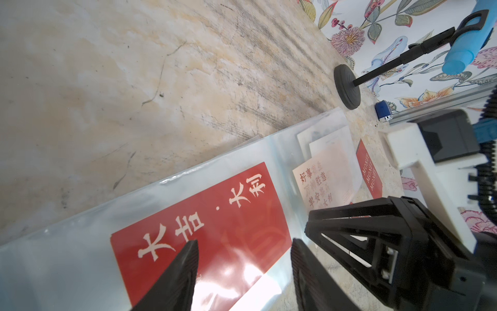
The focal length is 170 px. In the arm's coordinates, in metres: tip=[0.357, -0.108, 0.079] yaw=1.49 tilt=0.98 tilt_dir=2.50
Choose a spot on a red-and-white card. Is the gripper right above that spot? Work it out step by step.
Red-and-white card: at (232, 216)
Going straight down, the gripper lands at: (202, 238)
Error right in the picture ≈ 0.026 m
Error up in the picture ≈ 0.015 m
Picture right, in the arm's axes = (cos(yaw), sin(yaw)) = (cos(1.49), sin(1.49)) = (0.081, 0.997)
Picture up, in the arm's axes = (-sin(yaw), cos(yaw)) = (-0.997, 0.081)
Move = error right × picture right + error up × picture up = 0.026 × (0.081, 0.997) + 0.015 × (-0.997, 0.081) = (-0.013, 0.027) m
Target = tip + move = (0.357, -0.108) + (-0.013, 0.027) = (0.344, -0.081) m
Distance to move = √((-0.013)² + 0.027²) = 0.030 m
Lined up (within 0.02 m)? 0.030 ≥ 0.02, so no
